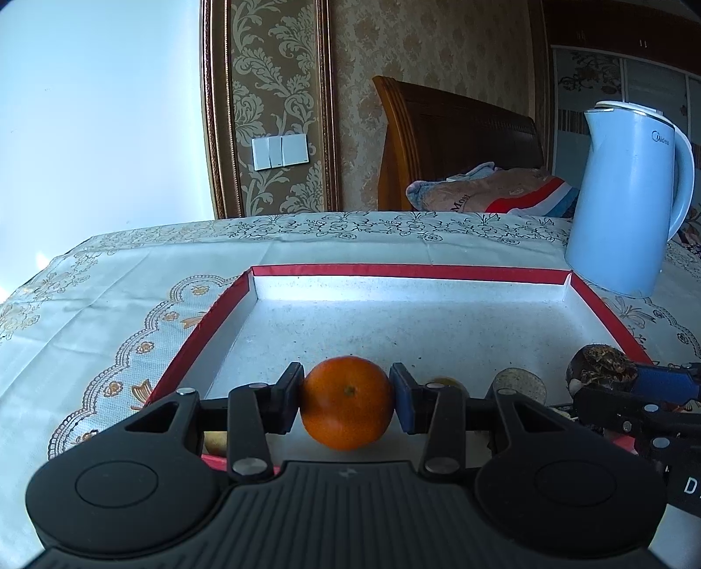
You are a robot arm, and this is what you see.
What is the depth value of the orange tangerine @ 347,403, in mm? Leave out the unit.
122
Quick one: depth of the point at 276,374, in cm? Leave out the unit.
22.1
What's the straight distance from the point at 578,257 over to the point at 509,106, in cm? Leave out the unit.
207.4
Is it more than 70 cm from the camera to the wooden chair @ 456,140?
yep
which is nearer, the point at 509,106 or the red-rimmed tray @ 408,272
red-rimmed tray @ 408,272
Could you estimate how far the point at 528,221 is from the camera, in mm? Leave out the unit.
530
